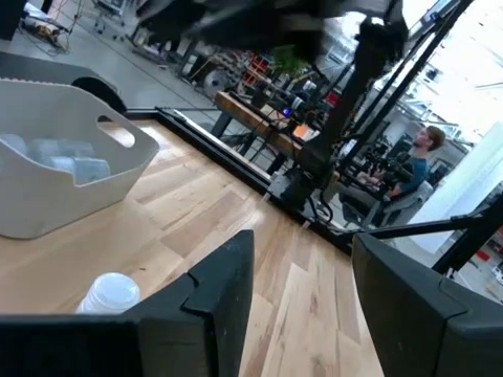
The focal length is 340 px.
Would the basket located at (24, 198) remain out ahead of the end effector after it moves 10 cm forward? Yep
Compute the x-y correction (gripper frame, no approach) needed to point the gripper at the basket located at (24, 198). Left by 21 cm, down by 4 cm
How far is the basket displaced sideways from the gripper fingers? Left by 21 cm
